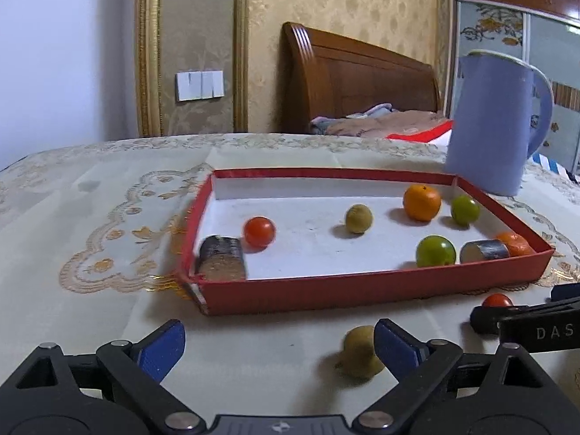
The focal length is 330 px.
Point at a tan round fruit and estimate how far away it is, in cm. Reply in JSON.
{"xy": [360, 219], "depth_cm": 29.5}
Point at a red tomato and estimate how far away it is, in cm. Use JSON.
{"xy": [259, 230], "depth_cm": 27.0}
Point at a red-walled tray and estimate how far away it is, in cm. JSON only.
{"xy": [316, 204], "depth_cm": 35.6}
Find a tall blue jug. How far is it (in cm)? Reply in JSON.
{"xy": [492, 143], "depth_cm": 42.4}
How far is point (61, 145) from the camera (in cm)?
74.5
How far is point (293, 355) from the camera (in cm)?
18.2
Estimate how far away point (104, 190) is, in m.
0.389
